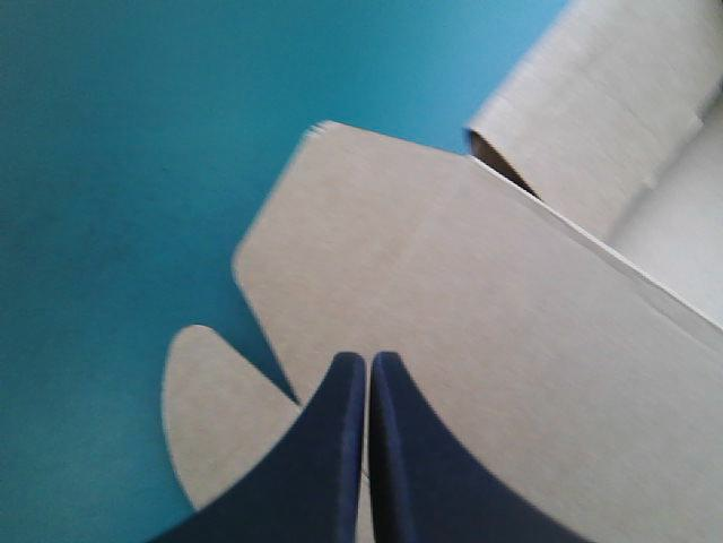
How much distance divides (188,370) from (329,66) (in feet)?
0.879

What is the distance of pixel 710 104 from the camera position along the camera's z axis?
395mm

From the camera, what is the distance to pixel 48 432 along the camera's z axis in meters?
0.399

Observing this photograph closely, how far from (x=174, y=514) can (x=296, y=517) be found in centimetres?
35.0

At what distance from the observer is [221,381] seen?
1.256ft

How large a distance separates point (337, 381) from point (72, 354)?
38.4 centimetres

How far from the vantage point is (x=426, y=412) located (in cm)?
9.3

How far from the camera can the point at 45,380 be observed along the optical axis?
415 millimetres

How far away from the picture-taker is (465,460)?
7.9 cm

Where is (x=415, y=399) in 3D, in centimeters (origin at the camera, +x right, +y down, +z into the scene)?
(0.9, 2.7, 9.6)

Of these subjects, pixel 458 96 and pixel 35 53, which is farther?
pixel 35 53

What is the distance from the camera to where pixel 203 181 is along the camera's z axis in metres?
0.454

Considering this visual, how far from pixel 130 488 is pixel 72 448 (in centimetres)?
5.4

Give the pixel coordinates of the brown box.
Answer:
[531,328]

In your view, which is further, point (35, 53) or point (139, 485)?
point (35, 53)

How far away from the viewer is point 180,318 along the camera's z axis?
1.358 ft

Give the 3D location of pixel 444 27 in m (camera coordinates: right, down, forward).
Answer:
(0.069, -0.178, 0.461)

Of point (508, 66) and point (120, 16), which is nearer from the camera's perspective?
point (508, 66)
